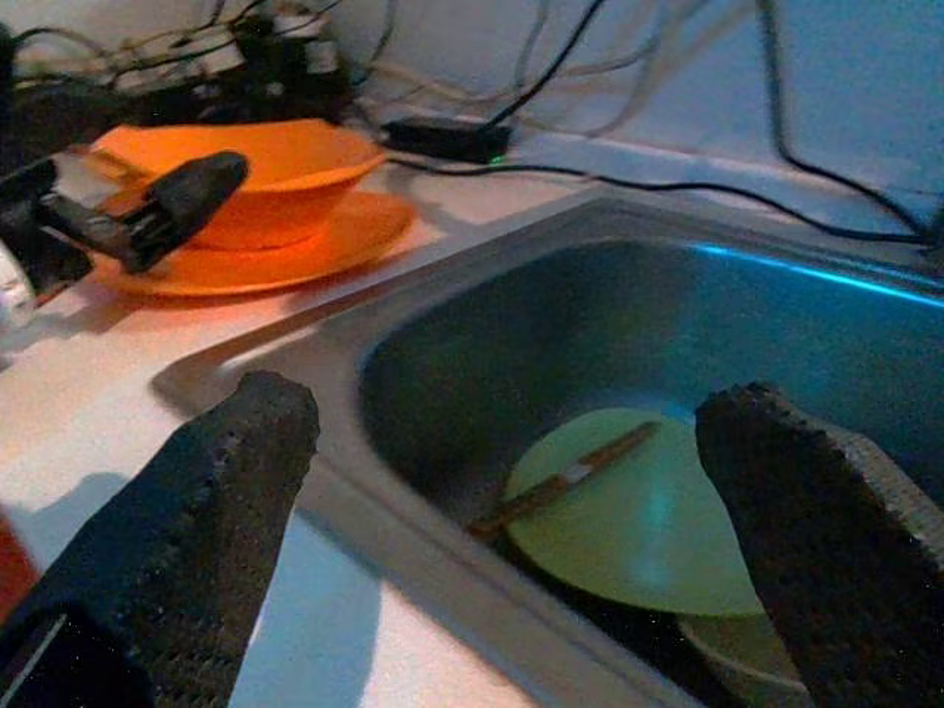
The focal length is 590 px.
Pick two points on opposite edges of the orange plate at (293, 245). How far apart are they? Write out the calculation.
Real size ~ 19.5 cm
Edges: (121, 289), (413, 216)
Apparent size = sqrt((413 - 121)**2 + (289 - 216)**2) = 301 px
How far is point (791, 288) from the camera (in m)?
0.42
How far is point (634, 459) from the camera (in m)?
0.46
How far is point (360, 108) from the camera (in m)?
0.77
